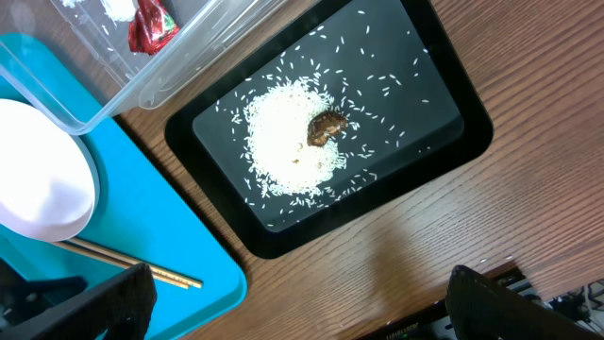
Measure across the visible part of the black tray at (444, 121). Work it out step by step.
Physical span ≈ 28.1 cm
Edges: (198, 182), (453, 50)
Apparent span = sqrt((453 - 198)^2 + (182 - 50)^2) = 287 px
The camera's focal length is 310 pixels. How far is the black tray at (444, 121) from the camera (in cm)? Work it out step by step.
Distance from the camera = focal length * physical span / apparent span = 310 * 28.1 / 287 = 30.4 cm
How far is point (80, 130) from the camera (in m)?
0.248
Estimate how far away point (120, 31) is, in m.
0.310
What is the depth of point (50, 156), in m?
0.378
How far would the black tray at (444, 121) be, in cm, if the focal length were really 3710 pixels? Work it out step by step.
Distance from the camera = focal length * physical span / apparent span = 3710 * 28.1 / 287 = 363.2 cm
